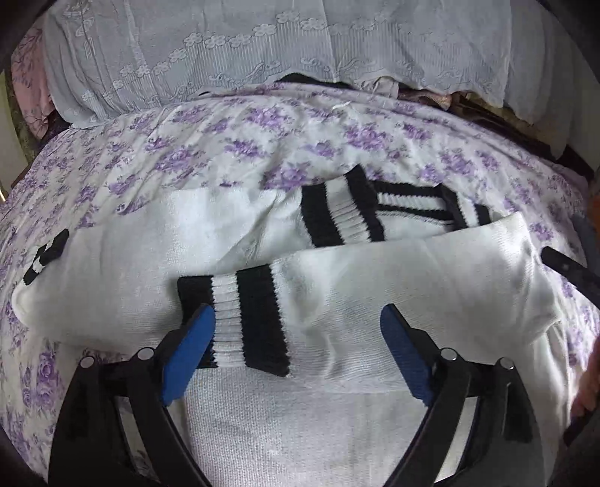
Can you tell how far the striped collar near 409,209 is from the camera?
Somewhere near 8.3 inches.
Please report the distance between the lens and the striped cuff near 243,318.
I'd say 4.9 inches.
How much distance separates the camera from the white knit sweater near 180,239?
6.4 inches.
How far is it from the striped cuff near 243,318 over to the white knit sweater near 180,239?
roughly 3.3 inches
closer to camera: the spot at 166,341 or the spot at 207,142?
It's the spot at 166,341.
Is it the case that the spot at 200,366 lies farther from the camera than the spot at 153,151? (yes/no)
no
